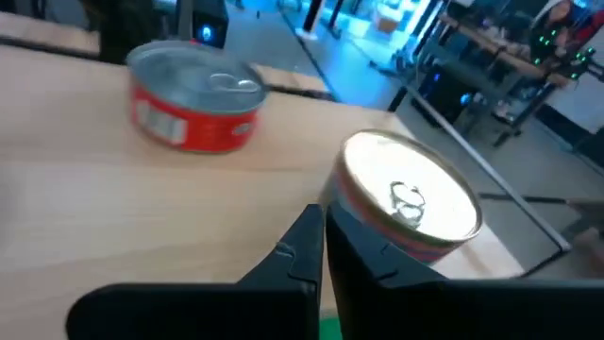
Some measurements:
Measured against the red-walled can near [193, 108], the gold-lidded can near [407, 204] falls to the right in the image.
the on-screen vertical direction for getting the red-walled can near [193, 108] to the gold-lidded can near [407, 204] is down
